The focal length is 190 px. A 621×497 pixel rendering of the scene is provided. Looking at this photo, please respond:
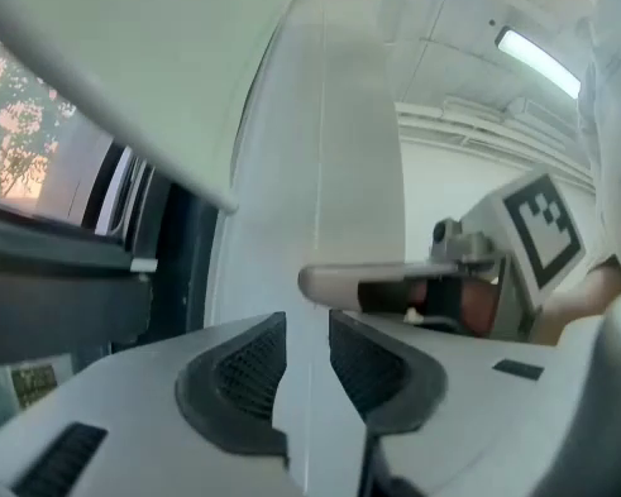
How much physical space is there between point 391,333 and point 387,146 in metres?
0.23

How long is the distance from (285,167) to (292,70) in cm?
19.4

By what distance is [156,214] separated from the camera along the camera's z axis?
0.522ft

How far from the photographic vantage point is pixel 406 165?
1.80m

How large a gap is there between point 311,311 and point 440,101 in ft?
7.69

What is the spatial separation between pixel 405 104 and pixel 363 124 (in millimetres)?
1806

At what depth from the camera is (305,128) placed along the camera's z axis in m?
0.22

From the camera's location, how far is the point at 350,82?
226 mm

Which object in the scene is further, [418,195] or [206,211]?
[418,195]

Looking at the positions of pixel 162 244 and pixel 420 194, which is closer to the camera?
pixel 162 244

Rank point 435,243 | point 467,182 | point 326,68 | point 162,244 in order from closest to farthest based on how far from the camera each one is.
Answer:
point 435,243
point 162,244
point 326,68
point 467,182

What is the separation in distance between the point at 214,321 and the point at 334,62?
428 millimetres

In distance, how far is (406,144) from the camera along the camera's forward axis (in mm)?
1824

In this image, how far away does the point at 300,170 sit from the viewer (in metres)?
0.22

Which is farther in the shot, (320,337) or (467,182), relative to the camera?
(467,182)

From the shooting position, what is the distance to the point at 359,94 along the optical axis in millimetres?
224

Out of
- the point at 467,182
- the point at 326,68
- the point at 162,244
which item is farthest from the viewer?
the point at 467,182

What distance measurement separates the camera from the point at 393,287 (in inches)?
3.97

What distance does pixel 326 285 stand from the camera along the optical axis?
124 mm

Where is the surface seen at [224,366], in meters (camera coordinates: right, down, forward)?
(-0.030, 0.043, 0.061)

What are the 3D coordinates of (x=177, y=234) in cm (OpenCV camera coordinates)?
(-14.6, -1.2, 18.4)

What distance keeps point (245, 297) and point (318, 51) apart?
16.40 inches

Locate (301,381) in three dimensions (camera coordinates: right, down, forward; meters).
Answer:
(-0.009, 0.155, 0.203)
